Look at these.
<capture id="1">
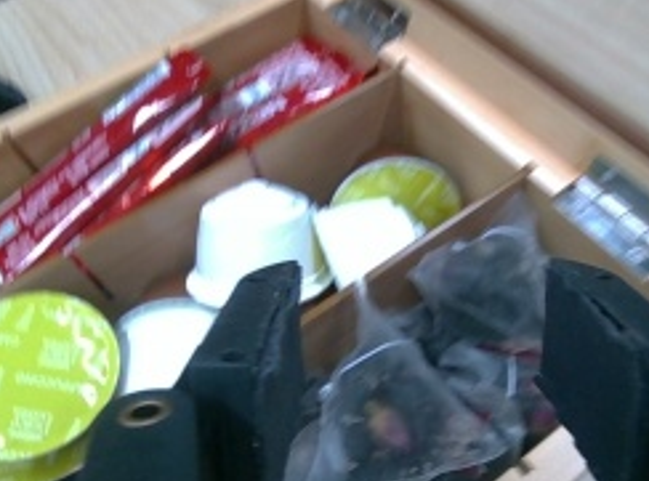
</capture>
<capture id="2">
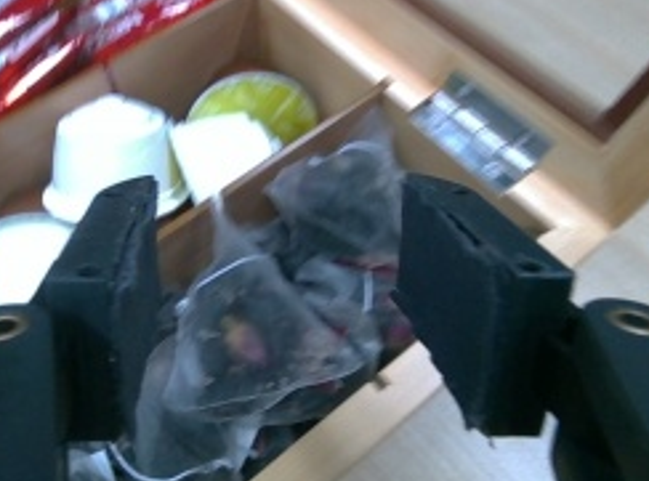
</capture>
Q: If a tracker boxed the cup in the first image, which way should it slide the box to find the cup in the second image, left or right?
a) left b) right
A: a)
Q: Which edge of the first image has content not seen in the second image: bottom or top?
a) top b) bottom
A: a)
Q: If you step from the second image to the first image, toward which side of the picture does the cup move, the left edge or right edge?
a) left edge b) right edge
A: b)
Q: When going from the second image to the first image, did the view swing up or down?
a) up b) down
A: a)
